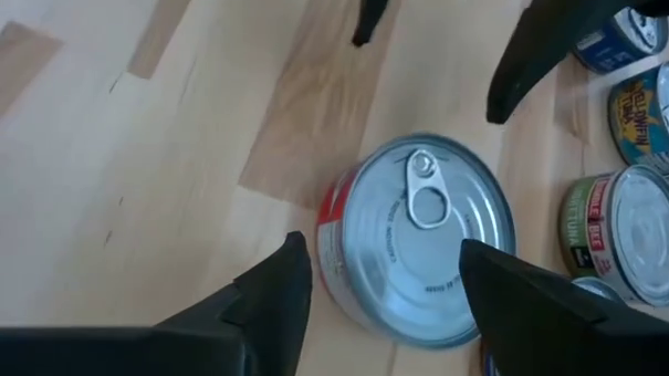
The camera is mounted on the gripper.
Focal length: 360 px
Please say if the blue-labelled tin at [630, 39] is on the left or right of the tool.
right

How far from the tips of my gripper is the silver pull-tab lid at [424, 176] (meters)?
0.045 meters

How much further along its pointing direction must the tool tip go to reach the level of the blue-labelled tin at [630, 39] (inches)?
6.9 inches

